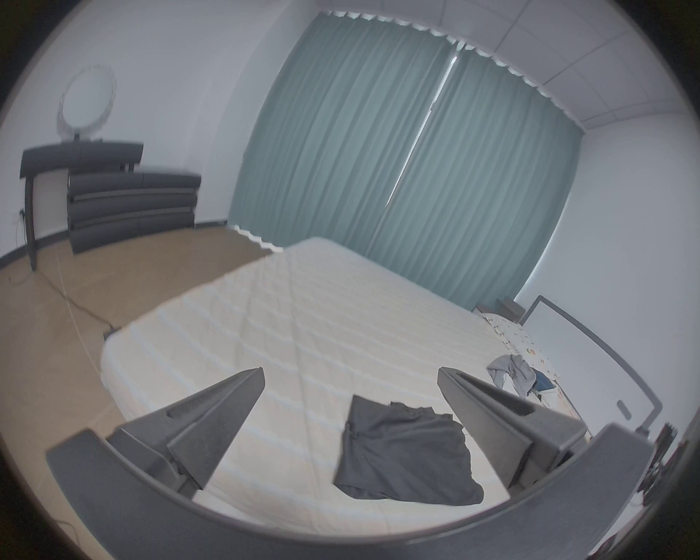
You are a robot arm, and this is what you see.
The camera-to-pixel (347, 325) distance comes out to 0.62m.
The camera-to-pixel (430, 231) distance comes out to 1.62m.
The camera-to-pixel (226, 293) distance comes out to 0.48m.
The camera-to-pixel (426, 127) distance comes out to 1.31m.
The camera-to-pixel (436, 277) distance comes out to 1.74m.
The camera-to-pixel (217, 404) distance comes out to 0.05m.
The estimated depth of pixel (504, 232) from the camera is 1.45m.
